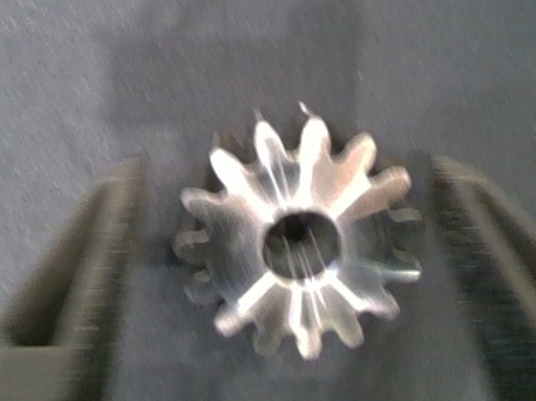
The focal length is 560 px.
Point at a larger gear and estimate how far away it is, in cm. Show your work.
Location: (297, 250)
Opposite edges: (266, 122), (325, 331)
Size in pixels = √((325 − 266)² + (331 − 122)²) = 217 px
True size ≈ 4.9 cm
Distance = focal length × true size / size in pixels = 560 × 4.9 / 217 = 12.6 cm
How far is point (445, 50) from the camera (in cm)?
13.2
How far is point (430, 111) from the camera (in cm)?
13.6
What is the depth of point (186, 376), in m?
0.16
